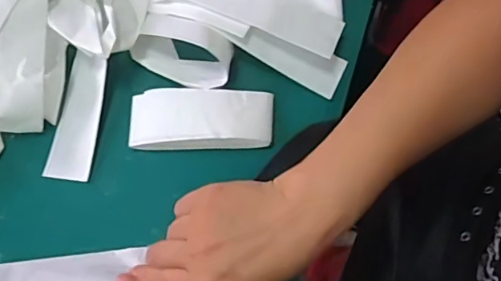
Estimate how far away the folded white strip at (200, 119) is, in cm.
42.5
